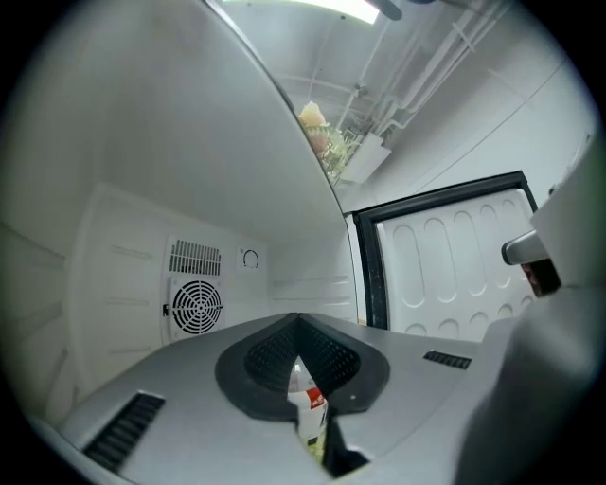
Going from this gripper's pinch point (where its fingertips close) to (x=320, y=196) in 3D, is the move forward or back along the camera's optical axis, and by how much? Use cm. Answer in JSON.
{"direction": "forward", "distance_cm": 7.7}

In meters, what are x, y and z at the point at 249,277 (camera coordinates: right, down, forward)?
(-0.114, 0.075, 0.294)

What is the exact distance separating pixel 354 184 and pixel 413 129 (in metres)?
1.730

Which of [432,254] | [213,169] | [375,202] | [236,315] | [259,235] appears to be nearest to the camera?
[213,169]

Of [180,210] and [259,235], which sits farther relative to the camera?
[259,235]

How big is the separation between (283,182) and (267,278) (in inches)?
9.98

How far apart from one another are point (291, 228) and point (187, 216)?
181 millimetres

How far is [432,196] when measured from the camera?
7.96 inches

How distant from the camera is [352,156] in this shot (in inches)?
79.28

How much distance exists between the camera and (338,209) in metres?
0.230

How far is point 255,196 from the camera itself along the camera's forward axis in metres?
0.168

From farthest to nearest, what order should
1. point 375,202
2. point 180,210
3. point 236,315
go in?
1. point 375,202
2. point 236,315
3. point 180,210

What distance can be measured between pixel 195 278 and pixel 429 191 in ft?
1.415

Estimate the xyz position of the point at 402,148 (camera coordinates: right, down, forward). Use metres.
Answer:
(1.674, -1.570, 1.833)

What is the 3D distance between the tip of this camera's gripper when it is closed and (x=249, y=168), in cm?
13.9

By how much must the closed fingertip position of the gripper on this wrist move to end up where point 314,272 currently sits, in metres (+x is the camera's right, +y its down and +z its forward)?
(0.018, 0.010, 0.186)

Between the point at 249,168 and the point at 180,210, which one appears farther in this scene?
the point at 180,210

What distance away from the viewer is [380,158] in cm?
198.4

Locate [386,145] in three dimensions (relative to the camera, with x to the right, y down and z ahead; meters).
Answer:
(1.306, -1.503, 1.771)

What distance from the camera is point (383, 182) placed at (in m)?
2.381

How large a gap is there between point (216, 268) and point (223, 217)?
0.092 m

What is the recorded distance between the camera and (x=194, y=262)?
0.192 m

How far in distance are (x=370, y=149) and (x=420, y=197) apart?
2.247m

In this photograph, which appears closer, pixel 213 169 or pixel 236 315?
pixel 213 169

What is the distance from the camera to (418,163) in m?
1.594

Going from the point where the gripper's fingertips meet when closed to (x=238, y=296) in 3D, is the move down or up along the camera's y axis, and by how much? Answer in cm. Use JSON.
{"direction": "down", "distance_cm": 5.2}

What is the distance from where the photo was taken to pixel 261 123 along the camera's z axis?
8.5 cm
